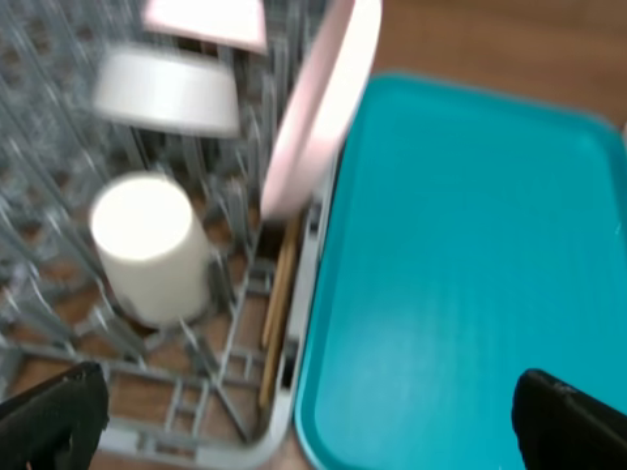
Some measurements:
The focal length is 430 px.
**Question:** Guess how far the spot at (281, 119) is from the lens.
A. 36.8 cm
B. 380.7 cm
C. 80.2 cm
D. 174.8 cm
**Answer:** A.

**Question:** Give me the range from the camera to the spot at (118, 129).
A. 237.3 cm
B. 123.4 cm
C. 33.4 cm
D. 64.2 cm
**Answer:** C.

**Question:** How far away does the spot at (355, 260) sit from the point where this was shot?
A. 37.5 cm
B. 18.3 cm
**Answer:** A.

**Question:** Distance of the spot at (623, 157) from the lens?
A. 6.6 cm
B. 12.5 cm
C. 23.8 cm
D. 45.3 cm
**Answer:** D.

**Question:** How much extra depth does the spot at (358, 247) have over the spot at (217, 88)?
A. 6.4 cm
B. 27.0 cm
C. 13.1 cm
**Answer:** A.

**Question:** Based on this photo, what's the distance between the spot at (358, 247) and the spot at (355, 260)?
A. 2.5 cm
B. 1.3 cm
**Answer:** B.

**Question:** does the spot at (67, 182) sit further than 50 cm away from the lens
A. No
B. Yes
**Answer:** A.

